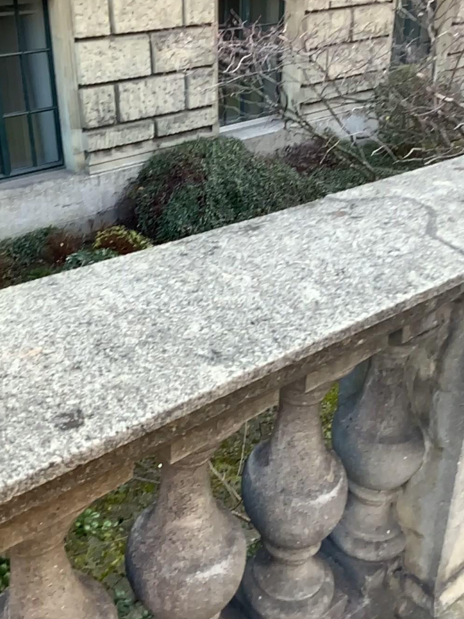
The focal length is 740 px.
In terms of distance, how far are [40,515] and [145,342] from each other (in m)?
0.24

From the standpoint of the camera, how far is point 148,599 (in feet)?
4.20

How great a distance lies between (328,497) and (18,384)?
75 cm

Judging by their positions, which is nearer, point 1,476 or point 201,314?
point 1,476

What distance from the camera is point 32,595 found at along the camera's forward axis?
1.06m

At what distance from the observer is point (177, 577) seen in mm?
1227

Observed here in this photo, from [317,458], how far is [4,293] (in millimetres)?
650

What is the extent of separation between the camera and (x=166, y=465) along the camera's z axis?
1.18 meters

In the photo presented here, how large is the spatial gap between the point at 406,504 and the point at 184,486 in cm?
65

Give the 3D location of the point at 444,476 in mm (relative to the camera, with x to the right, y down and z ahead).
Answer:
(438, 342, 1547)

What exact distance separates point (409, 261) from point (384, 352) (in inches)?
13.9

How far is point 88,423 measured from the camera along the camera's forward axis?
30.2 inches

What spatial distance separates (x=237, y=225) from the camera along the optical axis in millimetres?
1185

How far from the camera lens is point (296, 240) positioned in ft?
3.78

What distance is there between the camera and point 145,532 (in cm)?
123

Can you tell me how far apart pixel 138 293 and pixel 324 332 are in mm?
247

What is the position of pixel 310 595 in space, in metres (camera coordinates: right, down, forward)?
(0.16, 0.58, 1.55)

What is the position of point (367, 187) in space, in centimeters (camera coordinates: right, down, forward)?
(26, -23, 139)

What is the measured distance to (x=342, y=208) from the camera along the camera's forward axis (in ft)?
4.17
